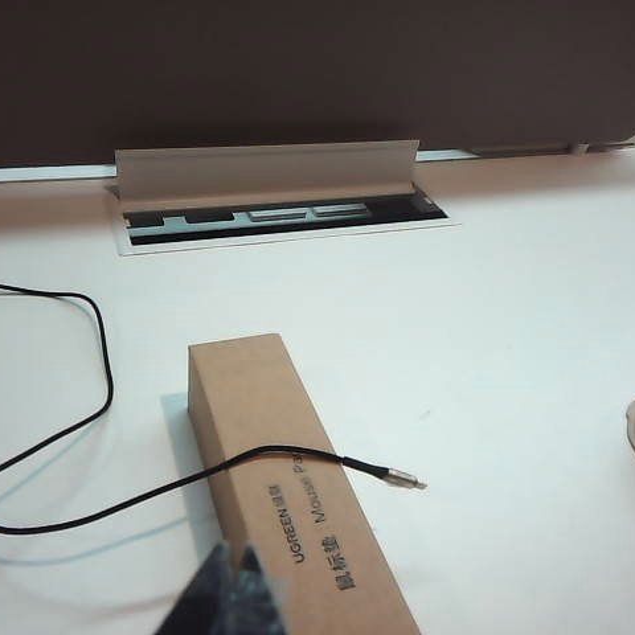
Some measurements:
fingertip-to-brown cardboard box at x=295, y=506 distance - 0.239 metres
